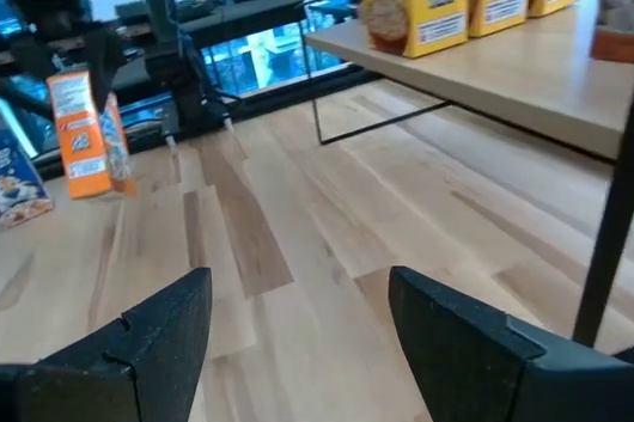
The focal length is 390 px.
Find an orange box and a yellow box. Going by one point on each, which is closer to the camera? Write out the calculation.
Orange box: at (91, 135), depth: about 35.6 cm
Yellow box: at (416, 28), depth: about 26.7 cm
Comparison: 26.7 < 35.6
Closer: yellow box
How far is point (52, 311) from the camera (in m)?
0.372
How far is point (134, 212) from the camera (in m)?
0.509
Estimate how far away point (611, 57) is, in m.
0.195
